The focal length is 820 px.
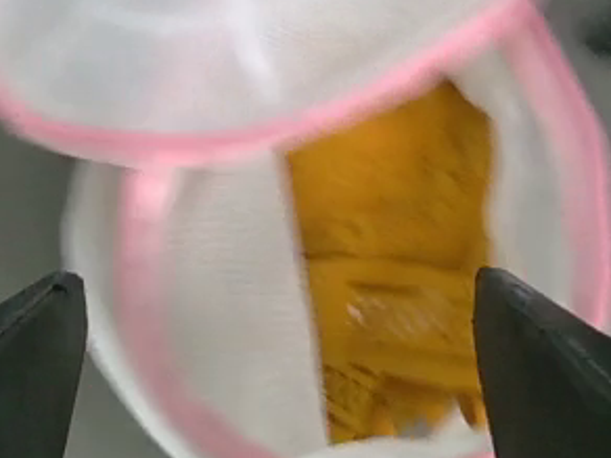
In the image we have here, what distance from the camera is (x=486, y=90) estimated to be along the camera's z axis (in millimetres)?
236

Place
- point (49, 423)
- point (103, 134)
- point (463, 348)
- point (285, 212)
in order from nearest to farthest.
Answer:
point (49, 423) < point (103, 134) < point (285, 212) < point (463, 348)

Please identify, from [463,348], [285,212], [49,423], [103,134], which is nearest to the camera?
[49,423]

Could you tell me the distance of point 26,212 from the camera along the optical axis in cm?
27.2

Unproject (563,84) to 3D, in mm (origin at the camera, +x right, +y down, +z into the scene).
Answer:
(67, -38, 215)

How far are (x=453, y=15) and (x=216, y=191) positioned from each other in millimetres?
73

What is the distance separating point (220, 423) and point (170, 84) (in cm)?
8.3

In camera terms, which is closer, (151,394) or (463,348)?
(151,394)

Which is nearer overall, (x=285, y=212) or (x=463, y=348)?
(x=285, y=212)

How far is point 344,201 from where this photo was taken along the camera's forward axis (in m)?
0.235

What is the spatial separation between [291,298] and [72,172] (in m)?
0.106

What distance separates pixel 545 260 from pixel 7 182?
0.172 meters

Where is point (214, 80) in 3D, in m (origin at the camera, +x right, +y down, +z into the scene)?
(-0.023, -0.037, 0.199)

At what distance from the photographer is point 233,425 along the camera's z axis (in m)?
0.201

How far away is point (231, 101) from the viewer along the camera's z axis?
0.195m

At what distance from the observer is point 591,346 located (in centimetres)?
10.6

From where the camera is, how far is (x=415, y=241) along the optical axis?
0.786 feet

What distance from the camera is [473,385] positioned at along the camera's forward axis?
0.239 metres

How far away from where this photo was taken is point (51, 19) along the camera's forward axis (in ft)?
0.734

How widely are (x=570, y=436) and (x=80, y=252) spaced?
0.198 m

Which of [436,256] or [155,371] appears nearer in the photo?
[155,371]

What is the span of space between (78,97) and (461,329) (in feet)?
0.412

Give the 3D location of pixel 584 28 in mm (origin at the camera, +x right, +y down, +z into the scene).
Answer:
(118, -85, 346)
